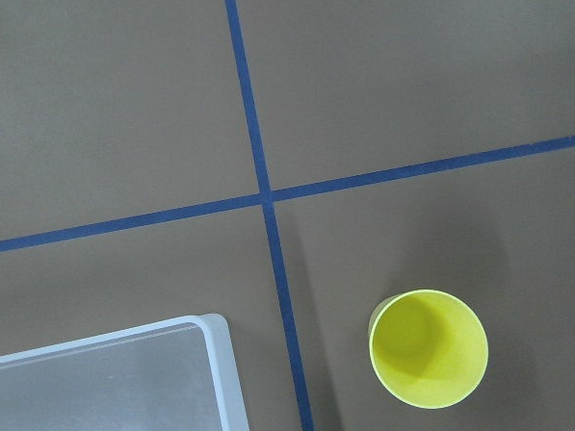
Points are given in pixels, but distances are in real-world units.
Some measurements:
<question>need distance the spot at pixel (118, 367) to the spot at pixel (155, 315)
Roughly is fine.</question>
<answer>That's roughly 2in.</answer>
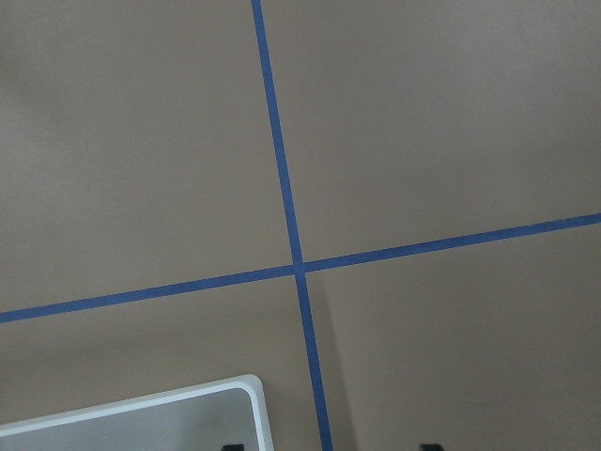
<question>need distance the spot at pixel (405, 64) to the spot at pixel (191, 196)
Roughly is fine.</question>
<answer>That's roughly 10in.</answer>
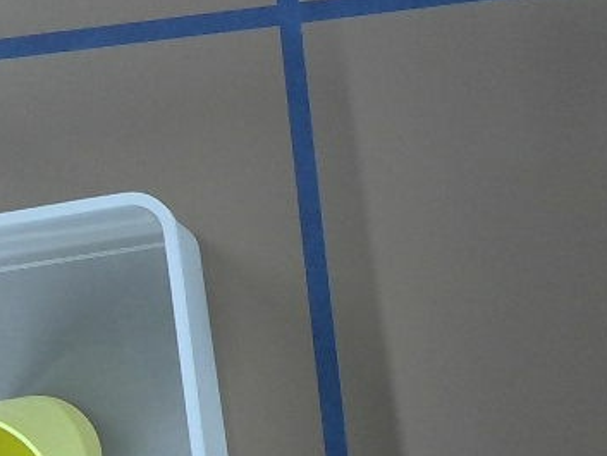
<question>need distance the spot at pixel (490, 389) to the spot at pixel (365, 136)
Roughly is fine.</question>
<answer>That's roughly 5in.</answer>
